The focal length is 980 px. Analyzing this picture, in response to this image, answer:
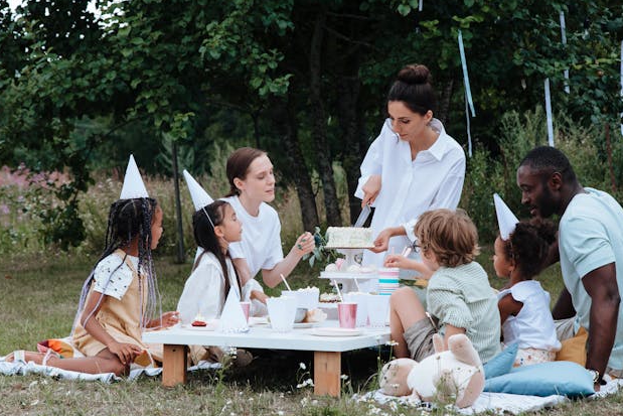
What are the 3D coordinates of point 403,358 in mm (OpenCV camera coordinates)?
(454, 744, 4852)

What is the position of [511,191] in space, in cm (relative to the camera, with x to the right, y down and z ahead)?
(302, -24, 1480)

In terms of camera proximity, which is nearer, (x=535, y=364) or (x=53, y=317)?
(x=535, y=364)

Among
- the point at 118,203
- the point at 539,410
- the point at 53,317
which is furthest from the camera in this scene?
the point at 53,317

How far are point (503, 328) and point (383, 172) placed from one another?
129cm

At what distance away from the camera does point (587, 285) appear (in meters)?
4.81

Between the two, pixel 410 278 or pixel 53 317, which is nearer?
pixel 410 278

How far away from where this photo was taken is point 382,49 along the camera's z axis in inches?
401

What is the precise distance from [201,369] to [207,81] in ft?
18.9

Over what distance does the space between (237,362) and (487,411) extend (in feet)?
5.57

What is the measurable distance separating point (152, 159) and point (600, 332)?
91.4 ft

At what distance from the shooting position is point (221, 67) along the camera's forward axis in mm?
9984

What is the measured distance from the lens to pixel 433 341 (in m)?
4.61

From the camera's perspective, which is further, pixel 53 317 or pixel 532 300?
pixel 53 317

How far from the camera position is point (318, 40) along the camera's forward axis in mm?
10932

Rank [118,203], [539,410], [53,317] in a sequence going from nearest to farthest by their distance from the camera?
[539,410]
[118,203]
[53,317]

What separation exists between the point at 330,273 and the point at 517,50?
5112 mm

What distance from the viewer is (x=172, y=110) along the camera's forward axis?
9.51 m

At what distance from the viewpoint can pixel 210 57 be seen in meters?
9.39

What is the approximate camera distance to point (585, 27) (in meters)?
10.3

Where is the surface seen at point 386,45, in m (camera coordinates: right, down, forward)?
(0.78, -1.67, 10.09)

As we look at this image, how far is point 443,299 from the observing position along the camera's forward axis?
15.1ft

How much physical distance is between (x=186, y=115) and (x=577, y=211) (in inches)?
201
